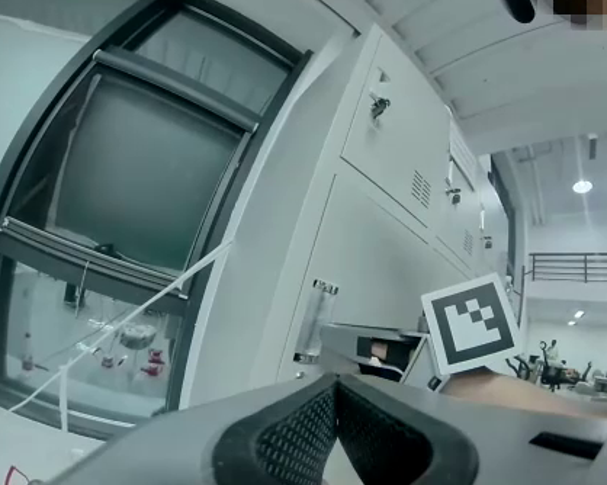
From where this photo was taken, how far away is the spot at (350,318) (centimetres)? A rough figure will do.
Roughly 30 cm from the viewpoint.
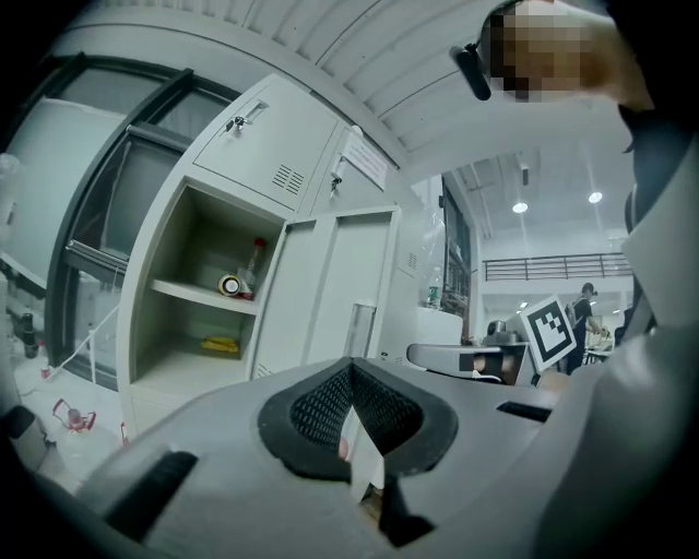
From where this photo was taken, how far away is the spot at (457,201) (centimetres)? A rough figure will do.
Roughly 411 cm from the viewpoint.
